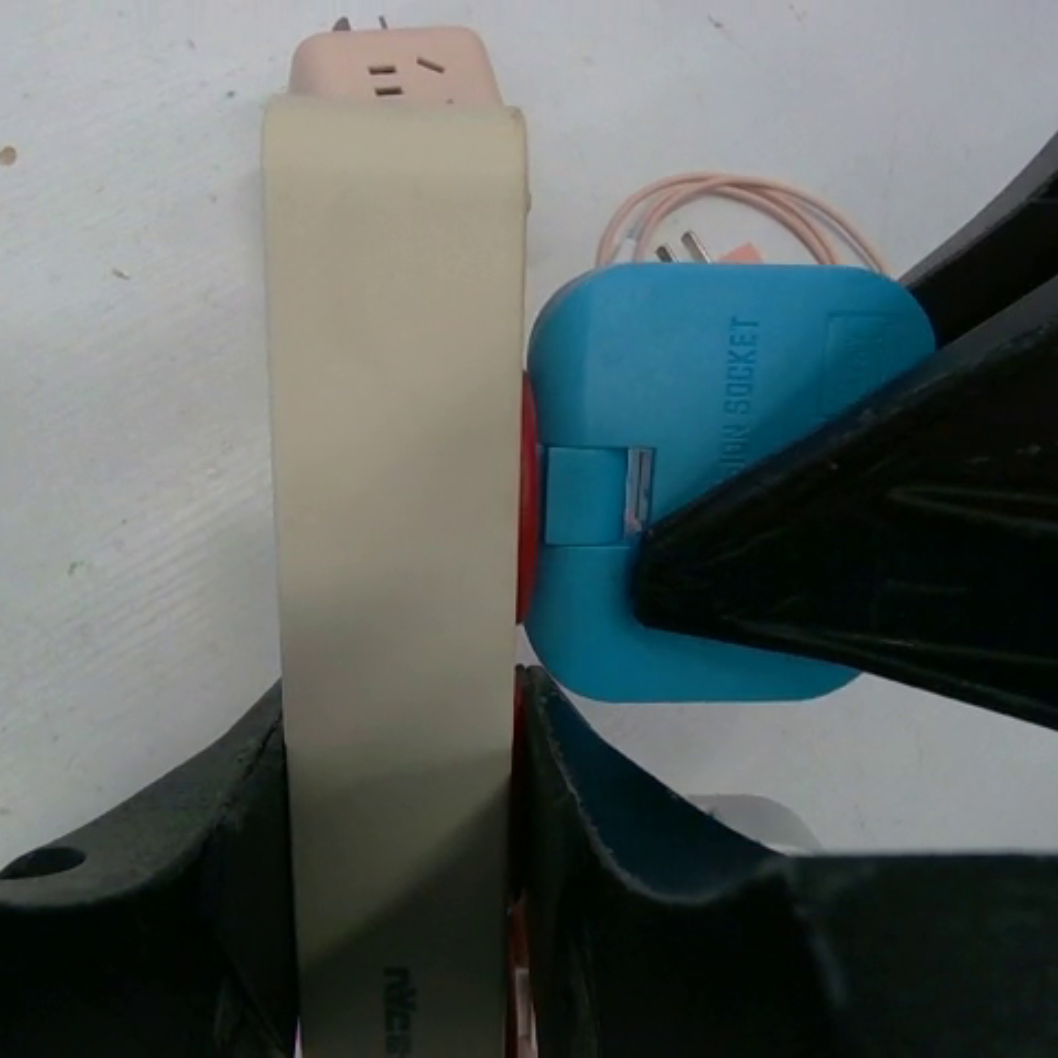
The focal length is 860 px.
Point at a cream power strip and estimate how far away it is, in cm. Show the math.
Pixel: (393, 142)
Opposite edges: (278, 549), (516, 540)
Size in pixels = √((516 − 278)² + (549 − 540)²) = 238 px
Physical size ≈ 2.7 cm
Distance from the camera = focal length × physical size / size in pixels = 860 × 2.7 / 238 = 9.8 cm
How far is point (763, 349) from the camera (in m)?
0.12
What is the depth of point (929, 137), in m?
0.37
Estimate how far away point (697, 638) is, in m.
0.13
